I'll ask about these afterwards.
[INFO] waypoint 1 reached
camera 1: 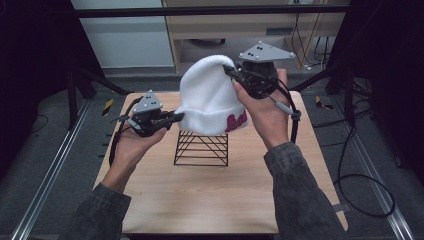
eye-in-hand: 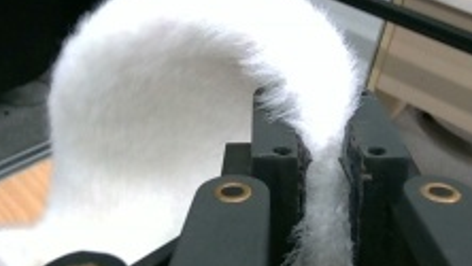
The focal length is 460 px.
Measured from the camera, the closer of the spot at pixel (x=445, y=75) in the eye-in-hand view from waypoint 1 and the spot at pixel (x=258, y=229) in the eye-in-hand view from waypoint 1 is the spot at pixel (x=258, y=229) in the eye-in-hand view from waypoint 1.
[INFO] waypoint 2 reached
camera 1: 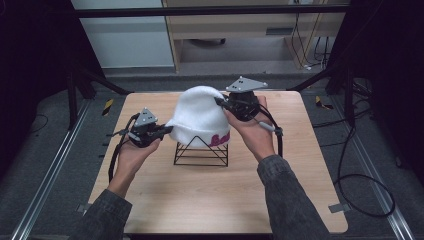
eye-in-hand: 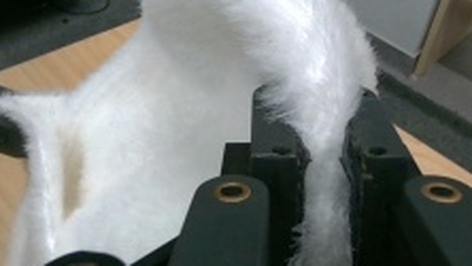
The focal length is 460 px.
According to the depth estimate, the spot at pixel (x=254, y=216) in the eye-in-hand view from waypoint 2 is 7 cm from the camera.
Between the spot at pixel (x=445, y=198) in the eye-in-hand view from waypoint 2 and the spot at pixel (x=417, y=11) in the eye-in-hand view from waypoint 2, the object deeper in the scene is the spot at pixel (x=417, y=11) in the eye-in-hand view from waypoint 2.
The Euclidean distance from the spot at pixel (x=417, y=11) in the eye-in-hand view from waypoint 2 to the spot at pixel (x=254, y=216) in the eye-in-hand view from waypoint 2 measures 150 cm.
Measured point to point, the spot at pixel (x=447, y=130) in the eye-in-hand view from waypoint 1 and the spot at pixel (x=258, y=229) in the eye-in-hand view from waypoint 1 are 206 cm apart.
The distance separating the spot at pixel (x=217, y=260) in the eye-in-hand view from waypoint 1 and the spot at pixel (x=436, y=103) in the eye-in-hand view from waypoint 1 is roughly 148 cm.
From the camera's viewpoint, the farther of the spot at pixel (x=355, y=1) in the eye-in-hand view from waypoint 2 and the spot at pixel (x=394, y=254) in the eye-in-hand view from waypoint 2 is the spot at pixel (x=355, y=1) in the eye-in-hand view from waypoint 2.
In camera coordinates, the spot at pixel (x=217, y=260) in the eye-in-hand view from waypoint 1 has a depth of 6 cm.
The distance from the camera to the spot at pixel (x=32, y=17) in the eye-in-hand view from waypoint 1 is 151 cm.
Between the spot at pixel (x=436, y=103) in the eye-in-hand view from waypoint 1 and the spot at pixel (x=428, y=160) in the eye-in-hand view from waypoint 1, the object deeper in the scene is the spot at pixel (x=428, y=160) in the eye-in-hand view from waypoint 1.
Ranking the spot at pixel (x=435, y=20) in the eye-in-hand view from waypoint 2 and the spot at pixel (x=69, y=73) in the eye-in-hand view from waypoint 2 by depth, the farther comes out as the spot at pixel (x=435, y=20) in the eye-in-hand view from waypoint 2.
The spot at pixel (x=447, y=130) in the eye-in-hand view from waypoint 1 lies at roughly 192 cm from the camera.
